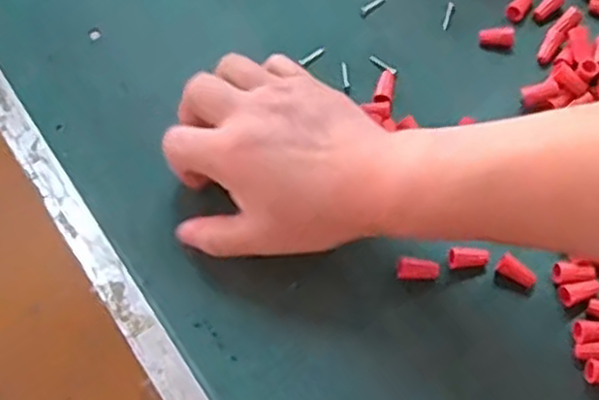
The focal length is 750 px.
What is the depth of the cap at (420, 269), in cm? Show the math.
Endpoints: (395, 268), (440, 272)
Physical span ~ 2.6 cm
Apparent span = sqrt((440 - 395)**2 + (272 - 268)**2) = 45 px
Depth = focal length * physical span / apparent span = 750 * 2.6 / 45 = 43.3 cm
